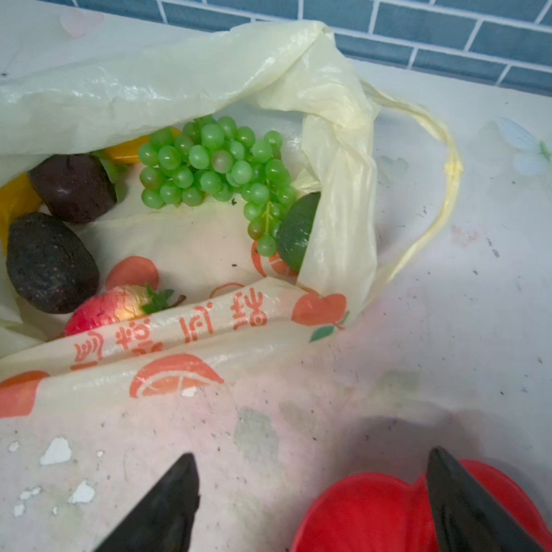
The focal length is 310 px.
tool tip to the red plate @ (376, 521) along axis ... 56 millimeters
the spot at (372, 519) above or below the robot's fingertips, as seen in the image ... Below
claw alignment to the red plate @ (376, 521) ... Right 46 millimeters; down 135 millimeters
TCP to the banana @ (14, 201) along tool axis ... 201 millimeters
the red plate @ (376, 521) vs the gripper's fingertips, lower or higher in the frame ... Lower
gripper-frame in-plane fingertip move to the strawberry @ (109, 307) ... Left 141 millimeters; down 24 millimeters
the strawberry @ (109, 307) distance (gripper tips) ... 191 millimeters
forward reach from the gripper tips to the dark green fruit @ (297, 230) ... 185 millimeters
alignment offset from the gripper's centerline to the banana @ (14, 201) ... Left 251 millimeters; up 29 millimeters
